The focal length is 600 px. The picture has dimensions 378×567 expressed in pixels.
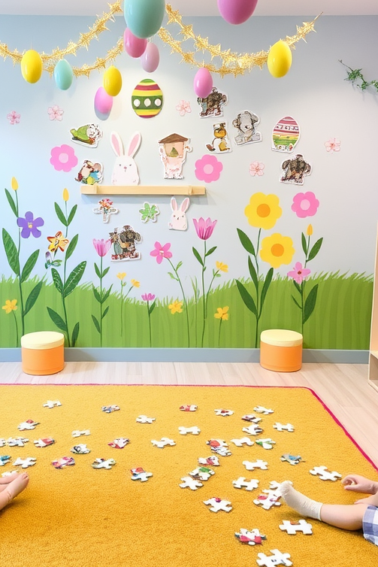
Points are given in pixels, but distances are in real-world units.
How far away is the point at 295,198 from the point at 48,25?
2.23m

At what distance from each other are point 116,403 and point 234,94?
2.38 metres

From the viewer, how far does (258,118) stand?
4.44 m

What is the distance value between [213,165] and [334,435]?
6.99ft

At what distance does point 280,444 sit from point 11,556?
1509 mm

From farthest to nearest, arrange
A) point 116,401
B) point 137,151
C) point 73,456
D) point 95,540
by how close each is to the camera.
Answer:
point 137,151
point 116,401
point 73,456
point 95,540

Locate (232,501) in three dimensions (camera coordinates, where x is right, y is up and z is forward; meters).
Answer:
(0.18, -0.92, 2.62)

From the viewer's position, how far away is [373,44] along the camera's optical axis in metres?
4.37

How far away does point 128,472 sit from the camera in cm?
285

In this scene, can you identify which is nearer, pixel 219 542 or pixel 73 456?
pixel 219 542

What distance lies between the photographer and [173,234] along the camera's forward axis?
4531 mm

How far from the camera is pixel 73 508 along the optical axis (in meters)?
2.52

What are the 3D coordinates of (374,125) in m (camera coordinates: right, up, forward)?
(1.37, 1.17, 4.49)

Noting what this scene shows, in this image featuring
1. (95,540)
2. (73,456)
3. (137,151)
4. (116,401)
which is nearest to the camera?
(95,540)

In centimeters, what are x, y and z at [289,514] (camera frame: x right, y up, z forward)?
(41, -94, 255)

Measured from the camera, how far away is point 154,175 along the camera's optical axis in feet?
14.6

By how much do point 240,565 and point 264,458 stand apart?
2.80 feet

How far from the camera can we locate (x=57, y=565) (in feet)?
7.13

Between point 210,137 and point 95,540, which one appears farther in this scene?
point 210,137

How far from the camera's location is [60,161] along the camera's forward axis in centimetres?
437

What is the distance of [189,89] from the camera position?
437 centimetres

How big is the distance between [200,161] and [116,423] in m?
2.07
